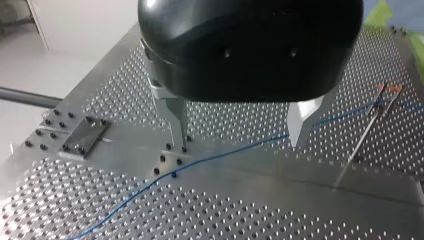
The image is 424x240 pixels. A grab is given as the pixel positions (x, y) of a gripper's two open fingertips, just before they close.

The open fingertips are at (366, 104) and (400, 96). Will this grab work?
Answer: Yes

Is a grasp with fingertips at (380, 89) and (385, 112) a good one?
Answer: Yes

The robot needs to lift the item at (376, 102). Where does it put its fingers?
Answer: [[368, 93], [400, 109]]

